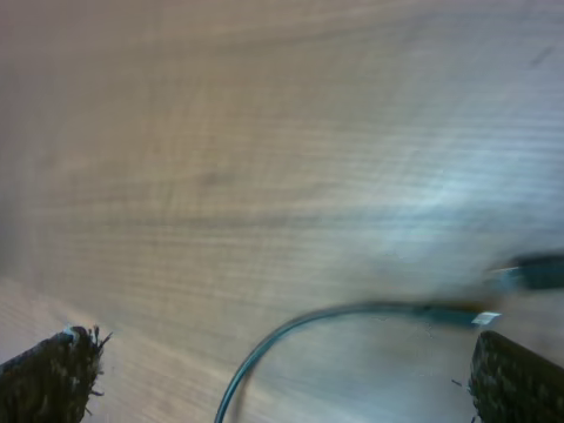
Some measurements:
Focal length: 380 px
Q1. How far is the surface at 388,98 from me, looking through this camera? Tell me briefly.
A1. Looks like 202 mm.

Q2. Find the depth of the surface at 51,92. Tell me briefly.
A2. 337 mm, roughly.

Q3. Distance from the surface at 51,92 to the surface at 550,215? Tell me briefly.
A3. About 381 mm apart.

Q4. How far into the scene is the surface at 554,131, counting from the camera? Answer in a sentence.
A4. I'd estimate 167 mm.

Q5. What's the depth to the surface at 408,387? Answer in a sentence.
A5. Its depth is about 188 mm.

